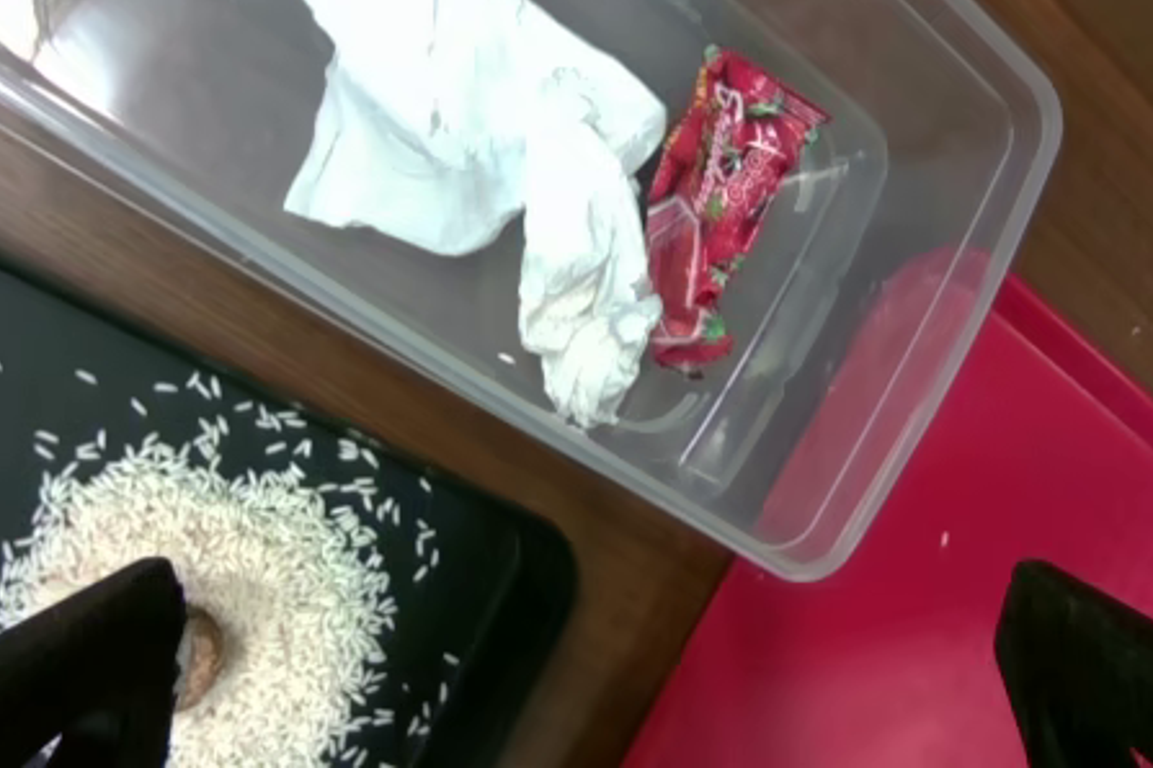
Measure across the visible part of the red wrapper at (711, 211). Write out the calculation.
True span ≈ 11.9 cm
Opposite edges: (650, 354), (770, 75)
Apparent span = sqrt((770 - 650)^2 + (354 - 75)^2) = 304 px
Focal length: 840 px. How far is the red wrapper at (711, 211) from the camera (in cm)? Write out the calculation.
Distance = focal length * true span / apparent span = 840 * 11.9 / 304 = 32.9 cm
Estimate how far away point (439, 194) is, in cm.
28.5
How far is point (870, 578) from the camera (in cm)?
37.4
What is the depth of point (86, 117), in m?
0.268
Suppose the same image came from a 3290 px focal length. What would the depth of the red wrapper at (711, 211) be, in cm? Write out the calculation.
Distance = focal length * true span / apparent span = 3290 * 11.9 / 304 = 128.8 cm
